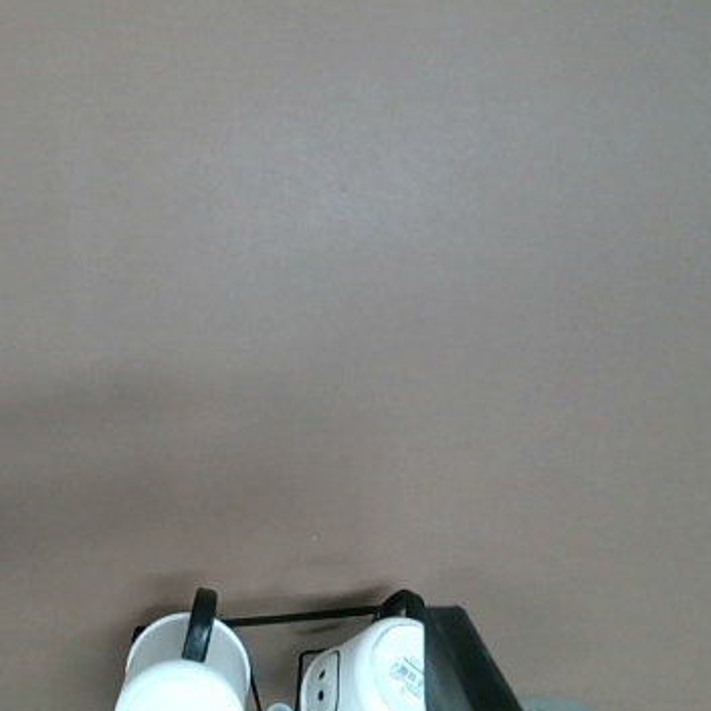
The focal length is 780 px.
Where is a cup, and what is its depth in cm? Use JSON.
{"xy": [182, 703], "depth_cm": 50.7}
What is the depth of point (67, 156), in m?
0.61
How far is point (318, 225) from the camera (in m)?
0.62
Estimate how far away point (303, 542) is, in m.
0.65
